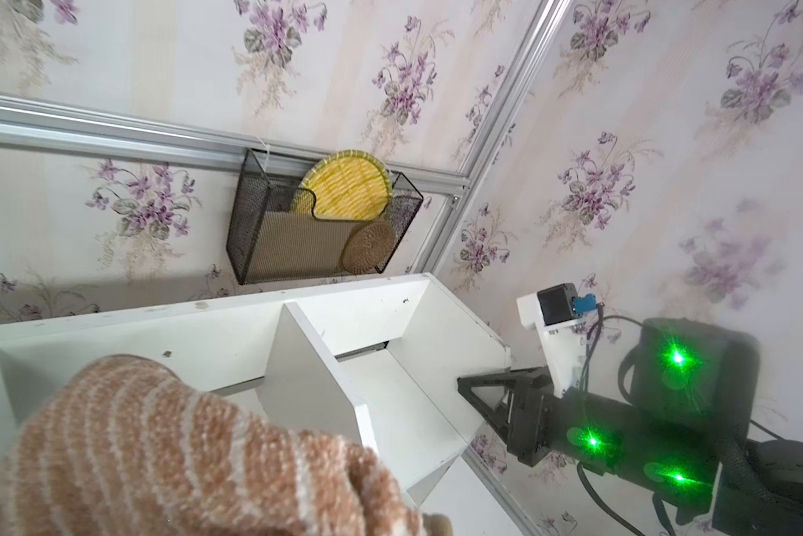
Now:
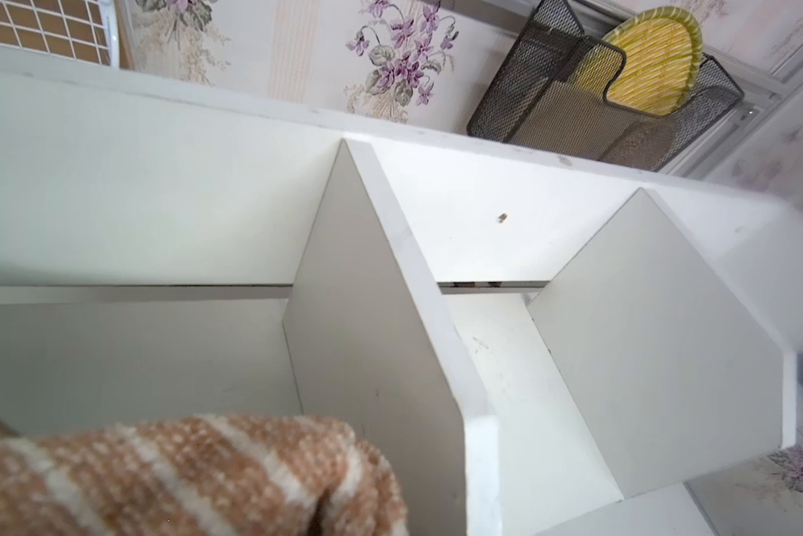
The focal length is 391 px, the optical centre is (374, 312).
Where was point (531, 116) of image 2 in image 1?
[261, 240]
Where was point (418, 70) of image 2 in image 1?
[167, 211]
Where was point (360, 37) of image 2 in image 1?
[98, 196]
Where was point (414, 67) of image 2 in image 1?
[162, 209]
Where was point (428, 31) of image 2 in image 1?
[164, 183]
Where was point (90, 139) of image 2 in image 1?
out of view
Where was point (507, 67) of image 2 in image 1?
[239, 202]
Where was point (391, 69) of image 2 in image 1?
[139, 215]
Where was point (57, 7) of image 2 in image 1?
out of view
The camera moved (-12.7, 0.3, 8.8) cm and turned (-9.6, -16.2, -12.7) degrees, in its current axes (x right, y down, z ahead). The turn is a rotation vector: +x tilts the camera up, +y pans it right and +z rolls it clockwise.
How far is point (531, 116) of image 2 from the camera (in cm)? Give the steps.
Same point in image 1: (261, 240)
Lens distortion: small, but non-square pixels can throw off triangulation
Depth by eye ≈ 37.9 cm
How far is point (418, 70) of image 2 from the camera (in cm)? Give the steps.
Same point in image 1: (167, 211)
Lens distortion: small, but non-square pixels can throw off triangulation
Depth by eye ≈ 43.0 cm
